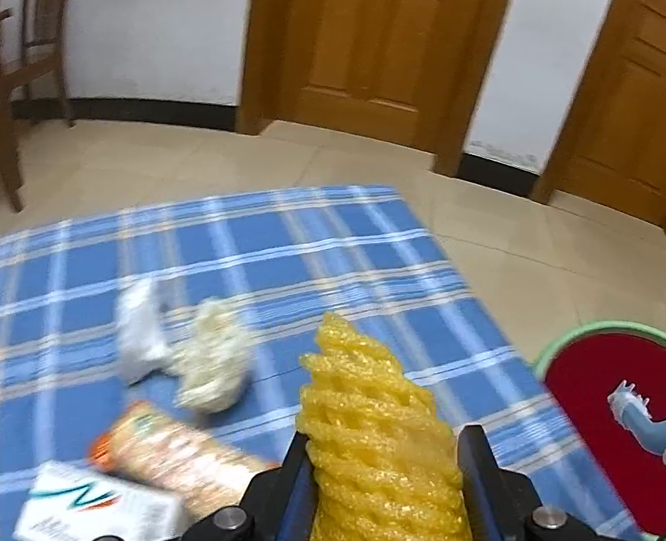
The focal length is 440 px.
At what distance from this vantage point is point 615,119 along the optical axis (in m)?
1.636

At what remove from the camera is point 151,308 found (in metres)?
0.273

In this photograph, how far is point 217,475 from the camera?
0.198m

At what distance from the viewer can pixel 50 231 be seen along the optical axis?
36.4 centimetres

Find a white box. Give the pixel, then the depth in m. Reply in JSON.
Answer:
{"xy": [97, 507], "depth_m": 0.169}

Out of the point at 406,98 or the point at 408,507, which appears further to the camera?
the point at 406,98

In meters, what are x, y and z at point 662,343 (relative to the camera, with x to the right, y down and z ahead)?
(0.342, 0.068, 0.357)

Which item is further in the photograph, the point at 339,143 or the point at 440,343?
the point at 339,143

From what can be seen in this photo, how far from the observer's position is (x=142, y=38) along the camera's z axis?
5.531 ft

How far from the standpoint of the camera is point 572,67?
4.564 ft

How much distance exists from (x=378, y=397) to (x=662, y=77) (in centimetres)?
219.4

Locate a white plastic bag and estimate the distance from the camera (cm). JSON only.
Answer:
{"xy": [139, 329], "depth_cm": 25.6}

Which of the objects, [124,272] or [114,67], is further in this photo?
[114,67]

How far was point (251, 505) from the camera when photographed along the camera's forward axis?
78mm

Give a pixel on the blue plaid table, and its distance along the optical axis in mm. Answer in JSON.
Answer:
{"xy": [260, 249], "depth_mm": 369}

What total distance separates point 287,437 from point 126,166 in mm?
1695

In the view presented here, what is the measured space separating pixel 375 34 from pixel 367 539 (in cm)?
197.3

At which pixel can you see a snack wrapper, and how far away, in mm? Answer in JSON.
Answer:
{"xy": [175, 456], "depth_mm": 201}

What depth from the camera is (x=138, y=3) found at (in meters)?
1.576

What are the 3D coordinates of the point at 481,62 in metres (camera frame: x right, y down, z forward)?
(0.538, -0.820, 1.488)

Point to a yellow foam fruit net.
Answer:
(387, 492)

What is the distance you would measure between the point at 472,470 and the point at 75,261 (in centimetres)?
36.4
